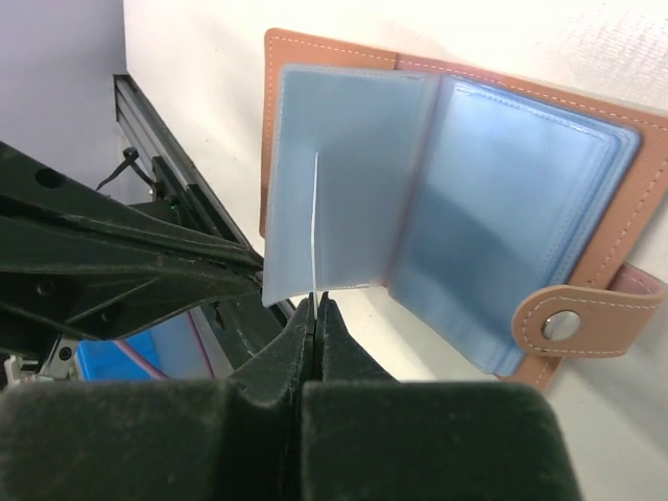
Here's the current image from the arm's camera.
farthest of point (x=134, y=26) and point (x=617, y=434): point (x=134, y=26)
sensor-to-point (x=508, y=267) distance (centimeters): 13.9
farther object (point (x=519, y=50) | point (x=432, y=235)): point (x=432, y=235)
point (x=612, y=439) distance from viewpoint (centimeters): 13.4
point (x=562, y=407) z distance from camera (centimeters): 14.6
